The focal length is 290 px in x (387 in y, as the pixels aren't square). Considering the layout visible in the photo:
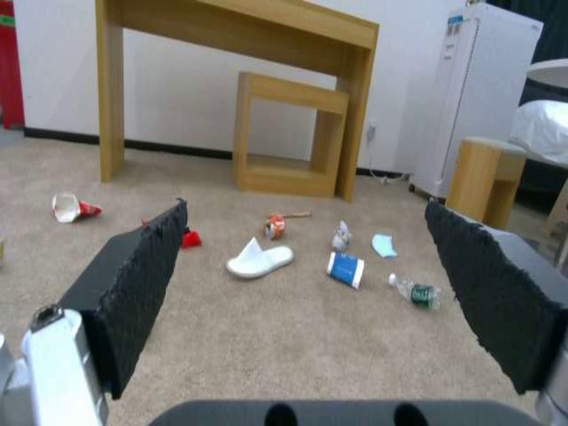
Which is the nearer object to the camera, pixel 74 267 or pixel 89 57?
pixel 74 267

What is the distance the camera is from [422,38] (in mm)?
2330

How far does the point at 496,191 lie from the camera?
5.760 ft

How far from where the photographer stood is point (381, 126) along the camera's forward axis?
95.71 inches

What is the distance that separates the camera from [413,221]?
167.0cm

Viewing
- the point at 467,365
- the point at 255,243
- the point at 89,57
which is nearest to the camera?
the point at 467,365

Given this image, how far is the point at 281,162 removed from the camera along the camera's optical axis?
188.0 centimetres

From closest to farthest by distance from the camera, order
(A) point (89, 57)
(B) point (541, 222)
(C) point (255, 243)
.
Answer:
(C) point (255, 243), (A) point (89, 57), (B) point (541, 222)

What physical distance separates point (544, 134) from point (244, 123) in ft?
8.253

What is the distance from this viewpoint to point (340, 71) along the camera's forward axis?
186.9 cm

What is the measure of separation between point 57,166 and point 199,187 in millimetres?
696

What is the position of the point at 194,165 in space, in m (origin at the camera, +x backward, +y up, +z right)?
(-1.844, 0.225, -0.588)

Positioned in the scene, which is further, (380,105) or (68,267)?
(380,105)

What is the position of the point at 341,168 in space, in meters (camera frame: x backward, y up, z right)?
(-1.796, 0.208, 0.358)

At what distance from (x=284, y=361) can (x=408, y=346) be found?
0.361 metres

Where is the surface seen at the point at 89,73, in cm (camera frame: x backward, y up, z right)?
(-175.3, 64.8, -121.8)

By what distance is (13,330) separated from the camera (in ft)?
1.972

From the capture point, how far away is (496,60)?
1860 mm

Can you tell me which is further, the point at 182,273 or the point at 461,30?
the point at 461,30

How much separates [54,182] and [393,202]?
1.887 metres

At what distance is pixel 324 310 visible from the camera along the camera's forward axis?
838 millimetres

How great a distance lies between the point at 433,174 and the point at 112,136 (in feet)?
6.789

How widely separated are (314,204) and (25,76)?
179.9 centimetres
